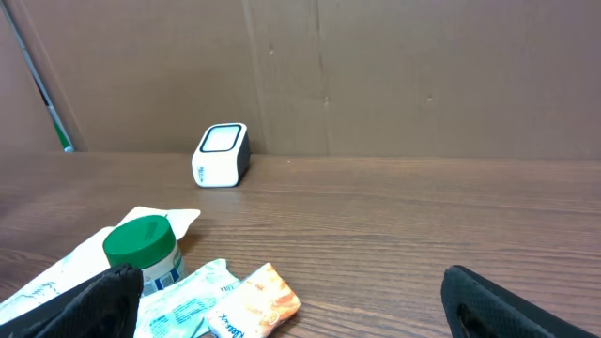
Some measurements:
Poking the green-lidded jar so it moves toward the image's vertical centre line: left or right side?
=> Left.
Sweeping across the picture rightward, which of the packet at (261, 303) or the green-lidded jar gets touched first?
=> The green-lidded jar.
